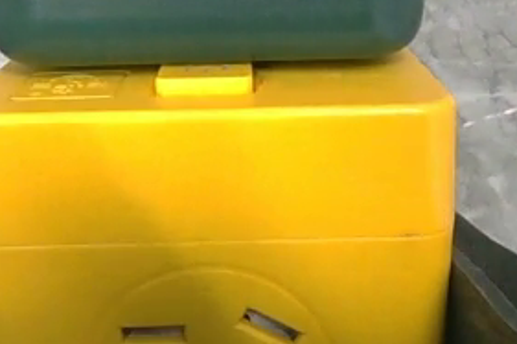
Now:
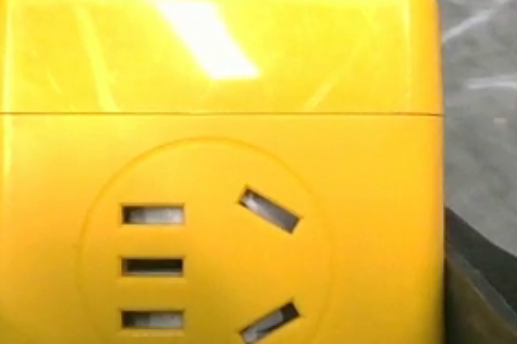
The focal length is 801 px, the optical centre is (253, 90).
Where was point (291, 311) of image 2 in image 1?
moved
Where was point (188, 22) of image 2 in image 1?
moved
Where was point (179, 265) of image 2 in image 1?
moved
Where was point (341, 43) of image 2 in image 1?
moved
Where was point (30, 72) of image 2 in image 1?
moved
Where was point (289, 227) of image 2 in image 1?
moved
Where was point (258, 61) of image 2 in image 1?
moved
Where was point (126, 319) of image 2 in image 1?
moved
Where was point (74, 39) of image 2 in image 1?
moved
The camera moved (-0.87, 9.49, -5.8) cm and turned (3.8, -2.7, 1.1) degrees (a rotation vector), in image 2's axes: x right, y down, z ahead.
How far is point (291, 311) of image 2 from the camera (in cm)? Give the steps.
Match in image 1: it moved, so can't triangulate
Depth by eye ≈ 9.6 cm
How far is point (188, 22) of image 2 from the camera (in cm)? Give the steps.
Match in image 1: it moved, so can't triangulate
Depth by eye ≈ 9.8 cm
